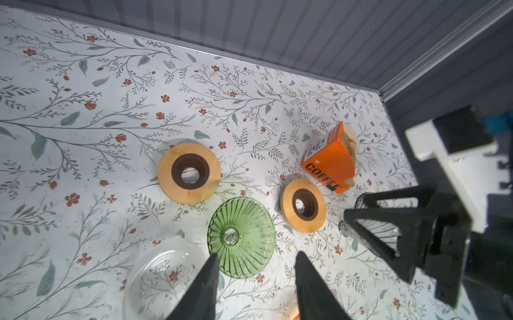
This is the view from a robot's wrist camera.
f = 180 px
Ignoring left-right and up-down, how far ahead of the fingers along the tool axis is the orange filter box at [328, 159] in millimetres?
265

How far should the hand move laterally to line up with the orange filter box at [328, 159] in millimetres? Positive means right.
+151

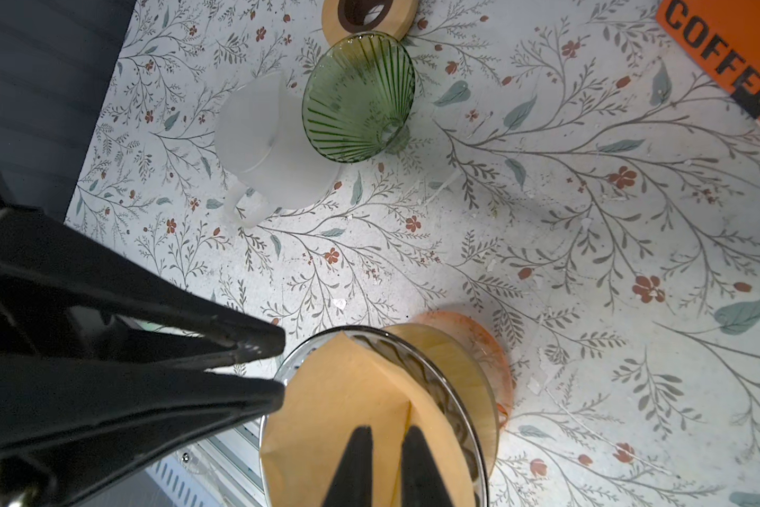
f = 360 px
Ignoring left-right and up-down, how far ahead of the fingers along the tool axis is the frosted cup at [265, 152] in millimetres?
230

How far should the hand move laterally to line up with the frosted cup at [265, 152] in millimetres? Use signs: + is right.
-96

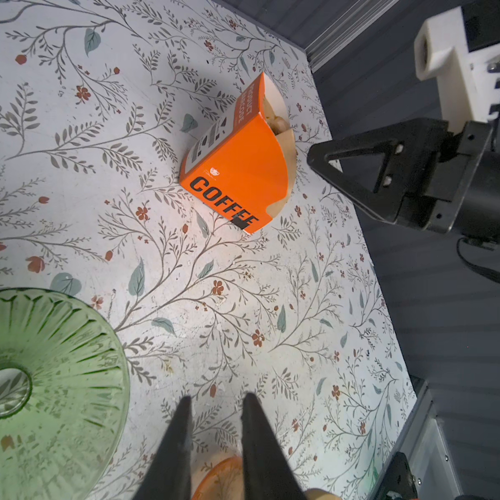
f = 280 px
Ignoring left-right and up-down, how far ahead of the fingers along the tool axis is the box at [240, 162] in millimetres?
204

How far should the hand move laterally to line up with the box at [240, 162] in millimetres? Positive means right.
+25

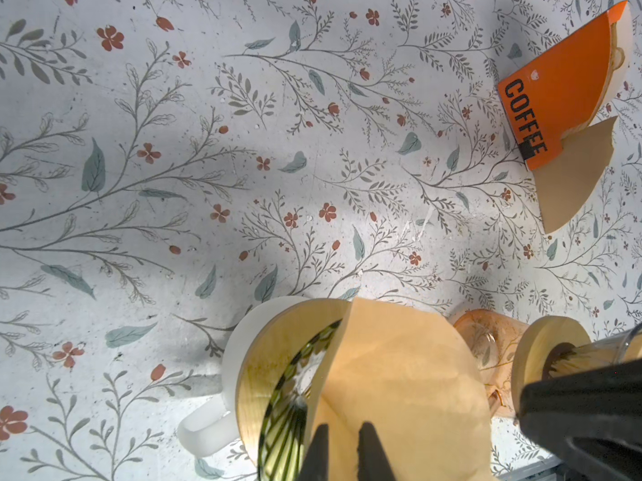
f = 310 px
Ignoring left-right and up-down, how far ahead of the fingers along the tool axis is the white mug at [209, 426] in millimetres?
60

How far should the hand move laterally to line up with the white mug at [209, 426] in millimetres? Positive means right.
-77

